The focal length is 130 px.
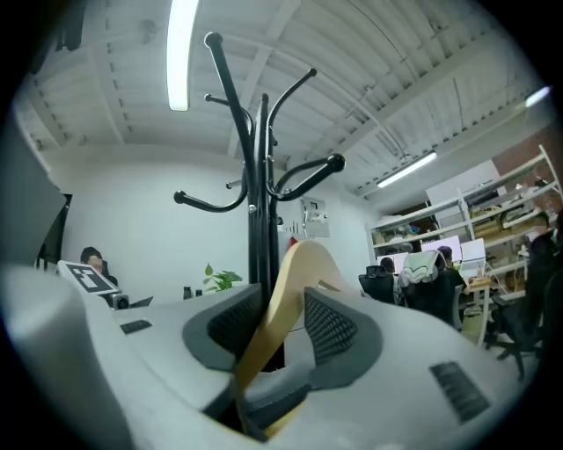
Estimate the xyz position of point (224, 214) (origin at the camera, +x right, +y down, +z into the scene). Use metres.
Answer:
(-0.681, -0.124, 1.478)

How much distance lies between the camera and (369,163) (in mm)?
2101

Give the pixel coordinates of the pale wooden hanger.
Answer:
[295, 264]

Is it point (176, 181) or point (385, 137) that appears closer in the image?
point (176, 181)

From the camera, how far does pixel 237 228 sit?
1.497 meters

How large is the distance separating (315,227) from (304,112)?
1469 millimetres

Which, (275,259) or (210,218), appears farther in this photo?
(210,218)

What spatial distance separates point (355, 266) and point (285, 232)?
1.773 meters

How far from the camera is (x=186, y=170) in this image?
1392 mm

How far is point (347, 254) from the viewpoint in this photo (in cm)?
197.3

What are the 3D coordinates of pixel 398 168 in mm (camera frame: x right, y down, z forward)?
(2417, -1177, 2131)

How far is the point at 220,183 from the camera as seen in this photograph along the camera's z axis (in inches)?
61.04

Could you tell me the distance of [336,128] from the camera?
1.503 metres

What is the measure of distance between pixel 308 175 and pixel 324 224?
823mm

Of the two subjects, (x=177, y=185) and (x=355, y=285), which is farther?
(x=355, y=285)

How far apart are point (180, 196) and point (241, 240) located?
1.364 metres

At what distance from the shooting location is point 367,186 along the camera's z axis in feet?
9.195

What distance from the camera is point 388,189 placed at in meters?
2.677
